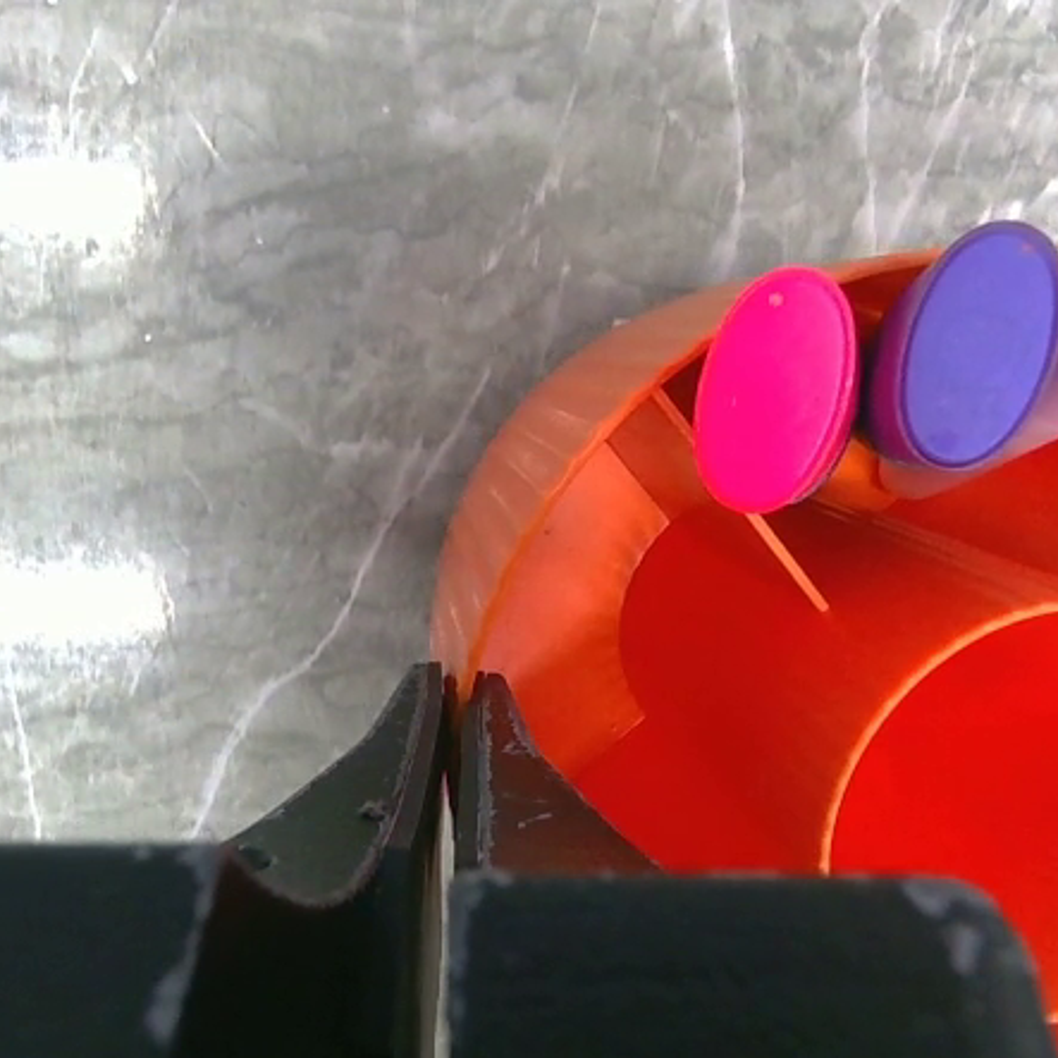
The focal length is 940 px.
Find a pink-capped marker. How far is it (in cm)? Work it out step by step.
Position in the image: (774, 411)
Edges: (774, 271), (774, 509)
Size in pixels = 509 - 271 = 238 px
Physical size ~ 2.9 cm
Depth = focal length * physical size / size in pixels = 940 * 2.9 / 238 = 11.5 cm
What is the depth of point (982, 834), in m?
0.161
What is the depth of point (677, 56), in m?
0.198
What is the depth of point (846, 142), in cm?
21.4
